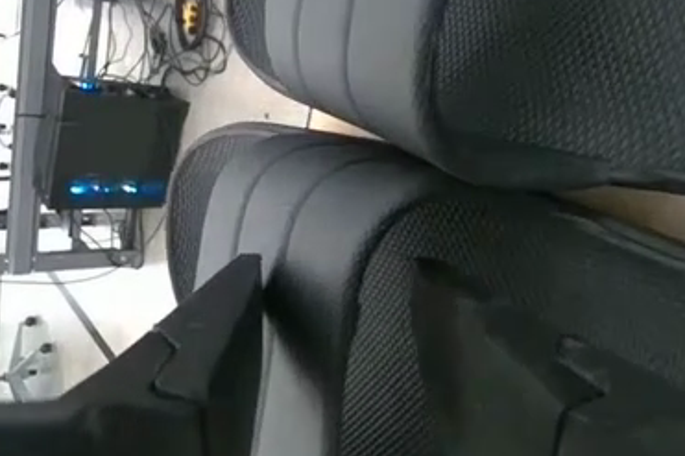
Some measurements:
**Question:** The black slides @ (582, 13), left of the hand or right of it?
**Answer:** right

